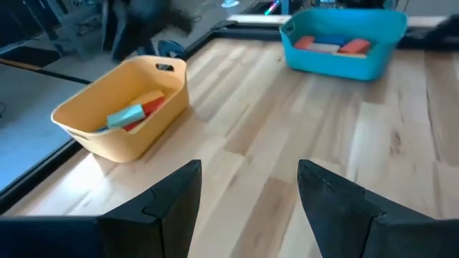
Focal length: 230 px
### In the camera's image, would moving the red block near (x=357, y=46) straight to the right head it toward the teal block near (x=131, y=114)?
No.

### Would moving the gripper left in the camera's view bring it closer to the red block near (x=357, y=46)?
No.

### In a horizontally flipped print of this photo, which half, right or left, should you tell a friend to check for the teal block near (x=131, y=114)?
Right.

